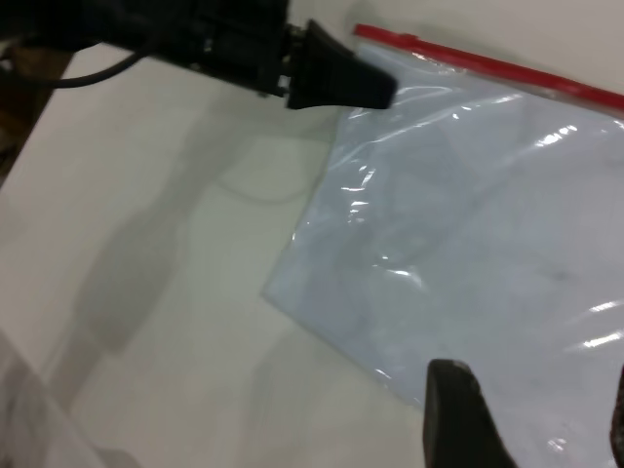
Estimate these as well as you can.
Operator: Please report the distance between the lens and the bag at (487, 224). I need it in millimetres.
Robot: Estimated at 374 mm.
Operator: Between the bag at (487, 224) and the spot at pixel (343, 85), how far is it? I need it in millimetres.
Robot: About 125 mm, straight-line.
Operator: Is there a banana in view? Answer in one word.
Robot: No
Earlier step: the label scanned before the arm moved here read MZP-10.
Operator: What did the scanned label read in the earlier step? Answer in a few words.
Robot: It read MZP-10.
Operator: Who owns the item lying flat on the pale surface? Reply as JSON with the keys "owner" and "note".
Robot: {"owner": null, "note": "The photo can't show who owns it."}
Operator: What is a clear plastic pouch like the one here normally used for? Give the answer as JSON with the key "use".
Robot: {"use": "holding and storing small items or papers"}
